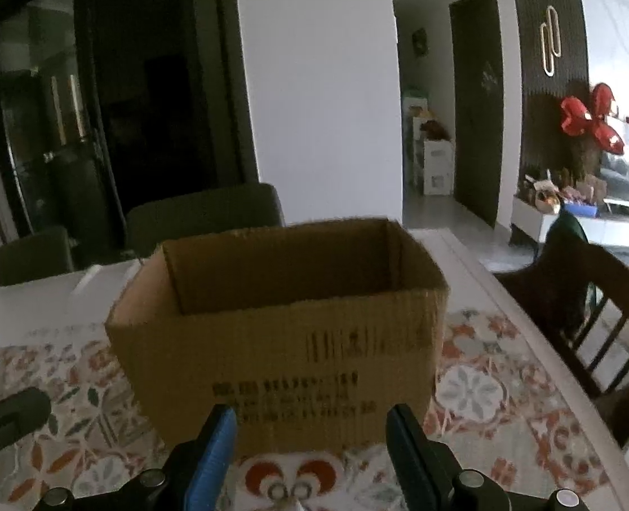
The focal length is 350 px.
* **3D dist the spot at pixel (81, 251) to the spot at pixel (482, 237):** 274 cm
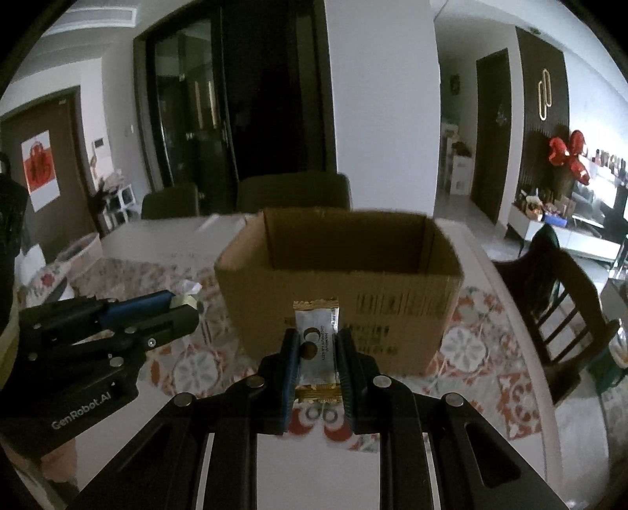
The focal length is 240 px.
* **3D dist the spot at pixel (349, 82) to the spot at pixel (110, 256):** 138 cm
